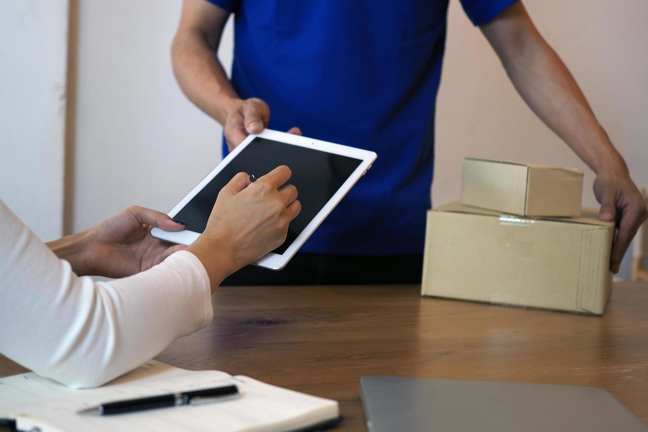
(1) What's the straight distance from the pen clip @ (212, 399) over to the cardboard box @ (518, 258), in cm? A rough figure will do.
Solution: 48
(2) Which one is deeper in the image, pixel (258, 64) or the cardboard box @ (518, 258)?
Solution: pixel (258, 64)
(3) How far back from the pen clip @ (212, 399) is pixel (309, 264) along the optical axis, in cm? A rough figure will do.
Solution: 54
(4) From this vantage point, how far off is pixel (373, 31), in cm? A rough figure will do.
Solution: 131
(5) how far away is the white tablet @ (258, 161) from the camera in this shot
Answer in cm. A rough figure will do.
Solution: 108
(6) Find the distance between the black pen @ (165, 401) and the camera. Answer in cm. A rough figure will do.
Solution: 76
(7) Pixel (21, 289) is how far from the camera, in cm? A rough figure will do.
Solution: 75
